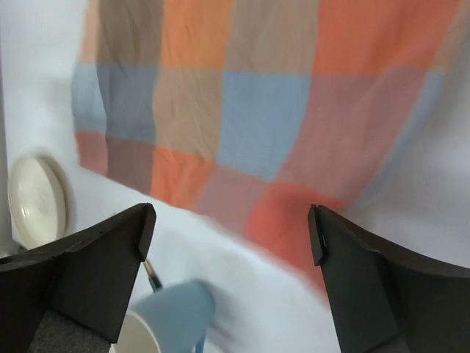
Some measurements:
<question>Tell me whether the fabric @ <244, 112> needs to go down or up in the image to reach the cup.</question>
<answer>down</answer>
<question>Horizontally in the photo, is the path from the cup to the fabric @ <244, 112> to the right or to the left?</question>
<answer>right</answer>
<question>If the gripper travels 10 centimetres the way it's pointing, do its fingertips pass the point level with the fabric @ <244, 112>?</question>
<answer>no</answer>
